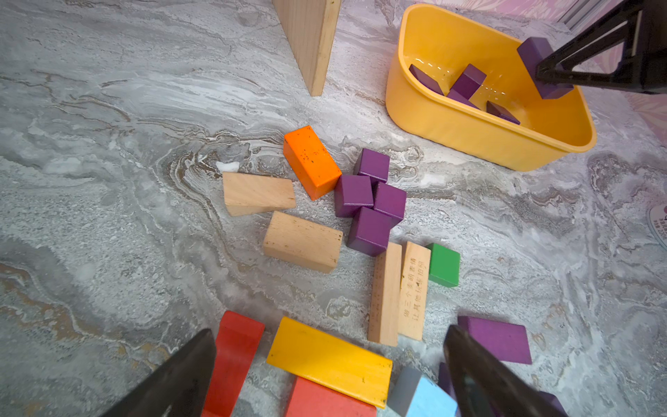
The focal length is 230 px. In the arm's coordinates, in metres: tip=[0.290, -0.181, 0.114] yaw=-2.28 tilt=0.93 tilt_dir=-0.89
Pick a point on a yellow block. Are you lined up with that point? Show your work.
Yellow block: pixel (313, 355)
Spot straight below the gripper: (303, 331)
Error right in the picture ≈ 0.008 m
Error up in the picture ≈ -0.014 m
Picture right, in the arm's axes = (cos(yaw), sin(yaw)) = (cos(-2.28), sin(-2.28)) = (-0.651, -0.759)
Picture up, in the arm's axes = (-sin(yaw), cos(yaw)) = (0.759, -0.651)
Move = error right · picture right + error up · picture up = 0.008 · (-0.651, -0.759) + (-0.014) · (0.759, -0.651) = (-0.016, 0.003) m
New position = tip + move = (0.290, -0.181) + (-0.016, 0.003) = (0.274, -0.178) m
Length of the move = √((-0.016)² + 0.003²) = 0.016 m
Lined up (within 0.02 m)? 0.016 < 0.02, so yes
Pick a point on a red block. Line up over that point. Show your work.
Red block: pixel (239, 335)
Spot straight below the gripper: (303, 331)
Error right in the picture ≈ -0.043 m
Error up in the picture ≈ -0.001 m
Picture right, in the arm's axes = (cos(yaw), sin(yaw)) = (cos(-2.28), sin(-2.28)) = (-0.651, -0.759)
Picture up, in the arm's axes = (-sin(yaw), cos(yaw)) = (0.759, -0.651)
Move = error right · picture right + error up · picture up = -0.043 · (-0.651, -0.759) + (-0.001) · (0.759, -0.651) = (0.027, 0.033) m
New position = tip + move = (0.290, -0.181) + (0.027, 0.033) = (0.317, -0.148) m
Length of the move = √(0.027² + 0.033²) = 0.043 m
Lined up to begin with (within 0.02 m)? 0.043 ≥ 0.02, so no
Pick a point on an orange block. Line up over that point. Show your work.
Orange block: pixel (313, 165)
Spot straight below the gripper: (303, 331)
Error right in the picture ≈ 0.002 m
Error up in the picture ≈ 0.128 m
Picture right, in the arm's axes = (cos(yaw), sin(yaw)) = (cos(-2.28), sin(-2.28)) = (-0.651, -0.759)
Picture up, in the arm's axes = (-sin(yaw), cos(yaw)) = (0.759, -0.651)
Move = error right · picture right + error up · picture up = 0.002 · (-0.651, -0.759) + 0.128 · (0.759, -0.651) = (0.096, -0.085) m
New position = tip + move = (0.290, -0.181) + (0.096, -0.085) = (0.386, -0.266) m
Length of the move = √(0.096² + (-0.085)²) = 0.128 m
Lined up to begin with (within 0.02 m)? 0.128 ≥ 0.02, so no
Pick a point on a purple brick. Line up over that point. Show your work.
Purple brick: pixel (503, 337)
Spot straight below the gripper: (303, 331)
Error right in the picture ≈ 0.177 m
Error up in the picture ≈ -0.006 m
Picture right, in the arm's axes = (cos(yaw), sin(yaw)) = (cos(-2.28), sin(-2.28)) = (-0.651, -0.759)
Picture up, in the arm's axes = (-sin(yaw), cos(yaw)) = (0.759, -0.651)
Move = error right · picture right + error up · picture up = 0.177 · (-0.651, -0.759) + (-0.006) · (0.759, -0.651) = (-0.120, -0.130) m
New position = tip + move = (0.290, -0.181) + (-0.120, -0.130) = (0.170, -0.311) m
Length of the move = √((-0.120)² + (-0.130)²) = 0.177 m
Lined up to begin with (within 0.02 m)? 0.177 ≥ 0.02, so no
